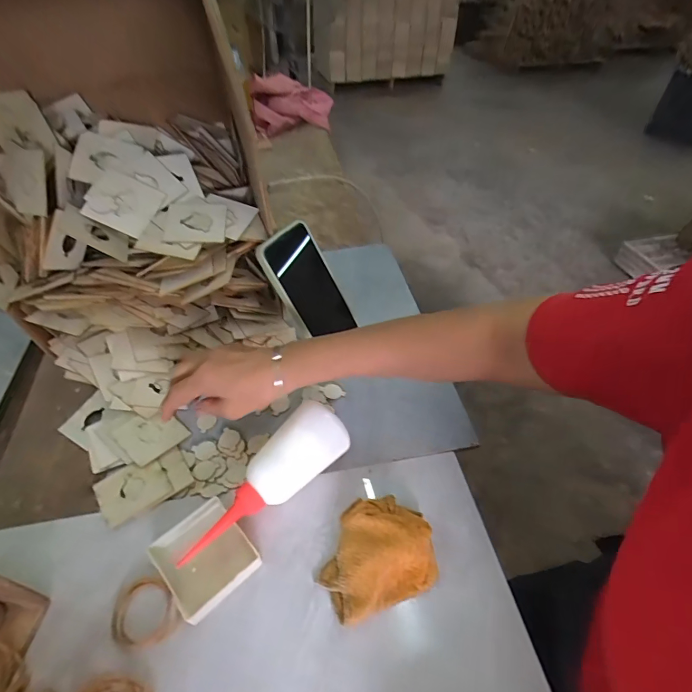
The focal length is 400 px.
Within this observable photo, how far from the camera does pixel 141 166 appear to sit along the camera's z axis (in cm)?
44.5

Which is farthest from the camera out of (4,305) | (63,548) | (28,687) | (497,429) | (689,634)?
(497,429)

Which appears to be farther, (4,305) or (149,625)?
(4,305)

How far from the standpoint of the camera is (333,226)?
766mm

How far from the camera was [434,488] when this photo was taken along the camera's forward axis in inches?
15.91

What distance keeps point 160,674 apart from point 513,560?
36.34 inches

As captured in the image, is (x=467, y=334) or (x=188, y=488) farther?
(x=188, y=488)

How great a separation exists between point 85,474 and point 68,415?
103mm

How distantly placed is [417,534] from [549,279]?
5.586 feet

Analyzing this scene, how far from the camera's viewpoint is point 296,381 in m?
0.37

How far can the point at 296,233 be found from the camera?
0.48m

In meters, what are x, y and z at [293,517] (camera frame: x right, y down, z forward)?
(-0.050, 0.163, 0.381)

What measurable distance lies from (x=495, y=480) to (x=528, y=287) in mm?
969

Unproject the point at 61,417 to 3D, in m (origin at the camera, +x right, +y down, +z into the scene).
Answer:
(-0.350, 0.089, 0.493)

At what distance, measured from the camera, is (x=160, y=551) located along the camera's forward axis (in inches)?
13.76

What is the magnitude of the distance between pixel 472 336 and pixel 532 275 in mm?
1549

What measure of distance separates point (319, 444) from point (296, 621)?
0.14 m

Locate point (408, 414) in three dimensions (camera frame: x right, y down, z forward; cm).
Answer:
(7.3, 8.1, 46.9)

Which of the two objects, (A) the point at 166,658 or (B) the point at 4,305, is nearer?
(A) the point at 166,658

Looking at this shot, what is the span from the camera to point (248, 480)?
0.37 metres

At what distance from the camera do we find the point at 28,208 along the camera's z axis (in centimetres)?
41.8

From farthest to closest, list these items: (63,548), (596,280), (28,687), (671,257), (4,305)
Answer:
(596,280) → (671,257) → (4,305) → (63,548) → (28,687)

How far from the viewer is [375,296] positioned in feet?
1.93
